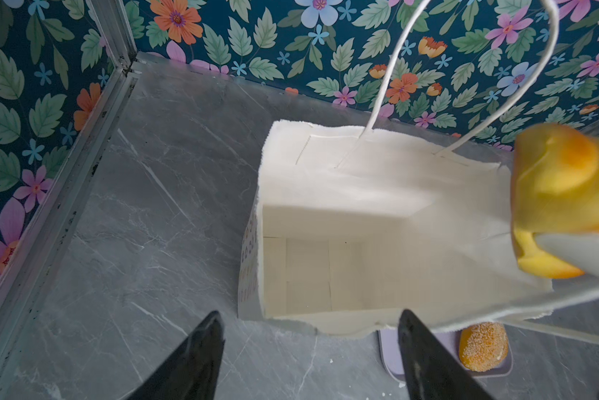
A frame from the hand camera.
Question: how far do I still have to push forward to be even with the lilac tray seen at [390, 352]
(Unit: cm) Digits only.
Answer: 16.8

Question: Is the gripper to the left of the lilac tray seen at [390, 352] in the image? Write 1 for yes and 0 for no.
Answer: 1

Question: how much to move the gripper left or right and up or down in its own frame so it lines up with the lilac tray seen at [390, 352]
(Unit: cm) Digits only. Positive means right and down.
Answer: [12.6, 30.3]

